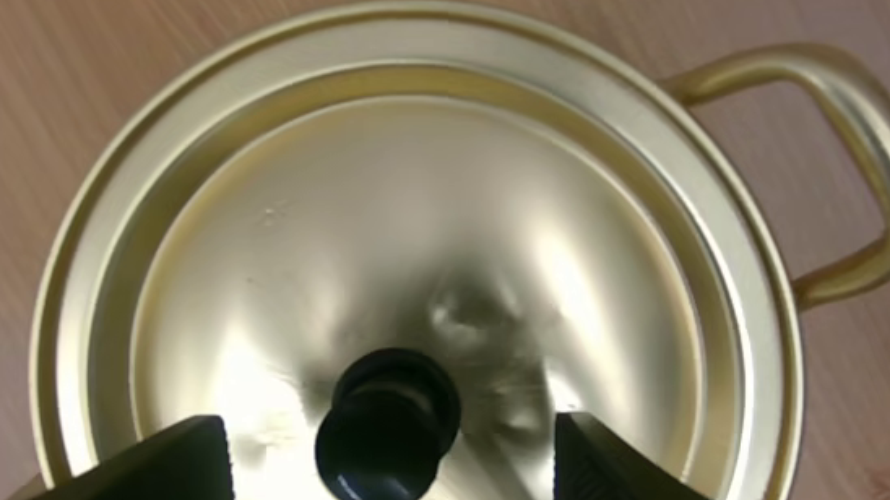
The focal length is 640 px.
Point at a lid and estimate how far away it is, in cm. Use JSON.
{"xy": [450, 184], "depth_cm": 14.1}
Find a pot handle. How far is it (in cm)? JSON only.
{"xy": [855, 103], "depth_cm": 10.9}
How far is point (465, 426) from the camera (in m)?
0.144
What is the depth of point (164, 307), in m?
0.145
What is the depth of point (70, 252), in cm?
13.8
